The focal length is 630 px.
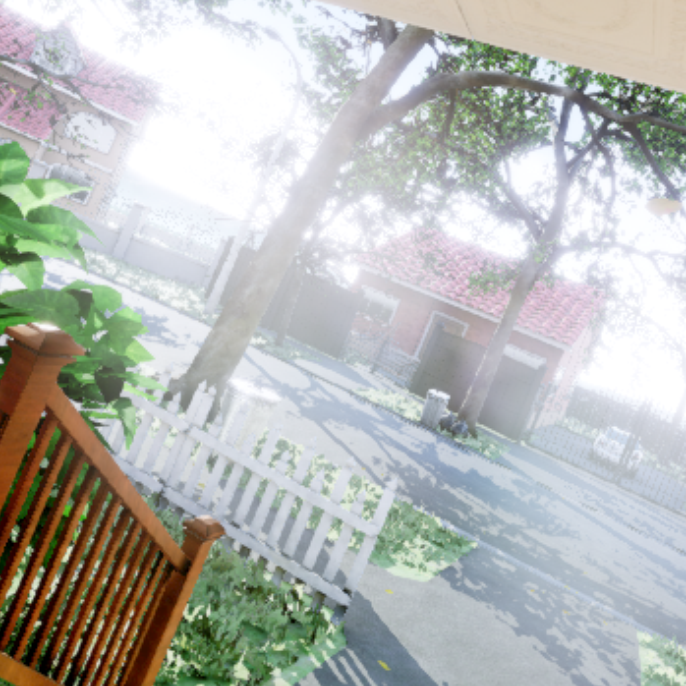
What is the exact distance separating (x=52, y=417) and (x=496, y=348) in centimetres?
1639

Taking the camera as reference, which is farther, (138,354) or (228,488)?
(228,488)

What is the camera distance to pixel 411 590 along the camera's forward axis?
6.24 m

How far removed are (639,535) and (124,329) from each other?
13.3m

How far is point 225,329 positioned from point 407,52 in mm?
4952

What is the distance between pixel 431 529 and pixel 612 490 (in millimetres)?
11547

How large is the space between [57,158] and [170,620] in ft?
124

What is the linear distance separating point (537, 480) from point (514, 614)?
9407mm

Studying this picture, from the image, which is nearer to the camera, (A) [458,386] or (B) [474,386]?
(B) [474,386]

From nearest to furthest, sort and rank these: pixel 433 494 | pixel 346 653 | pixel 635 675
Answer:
1. pixel 346 653
2. pixel 635 675
3. pixel 433 494

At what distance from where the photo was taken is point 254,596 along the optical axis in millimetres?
5019

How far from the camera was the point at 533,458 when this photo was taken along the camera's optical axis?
17.9 metres

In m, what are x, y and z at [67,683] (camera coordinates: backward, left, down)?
(-2.66, 1.00, 1.29)

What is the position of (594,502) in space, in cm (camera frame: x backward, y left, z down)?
(-1525, -648, 406)

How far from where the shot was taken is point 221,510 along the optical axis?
5.73m

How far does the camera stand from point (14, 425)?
6.31ft

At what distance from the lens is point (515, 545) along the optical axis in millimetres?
9390

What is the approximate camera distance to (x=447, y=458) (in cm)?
1378

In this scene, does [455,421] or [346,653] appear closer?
[346,653]

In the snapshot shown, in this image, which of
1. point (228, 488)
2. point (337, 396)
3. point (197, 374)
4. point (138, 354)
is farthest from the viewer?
point (337, 396)

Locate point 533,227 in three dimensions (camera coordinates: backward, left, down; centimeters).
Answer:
(-1793, -578, -346)

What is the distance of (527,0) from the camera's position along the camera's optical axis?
2.12 metres

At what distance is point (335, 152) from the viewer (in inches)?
369
